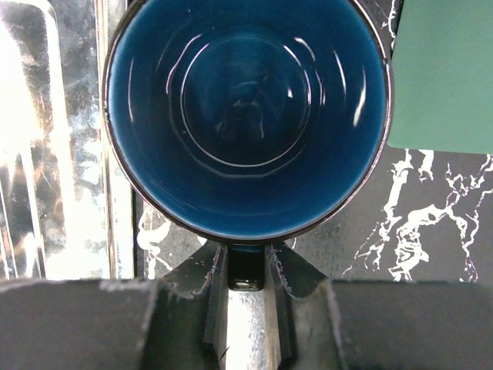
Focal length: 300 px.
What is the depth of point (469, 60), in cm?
16.7
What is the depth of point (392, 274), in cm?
21.6
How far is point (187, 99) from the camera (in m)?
0.147
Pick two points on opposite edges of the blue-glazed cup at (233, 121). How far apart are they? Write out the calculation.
Actual size ≈ 8.9 cm
Edge pixels: (106, 121), (390, 121)
Size in the image = 390 - 106 = 284 px
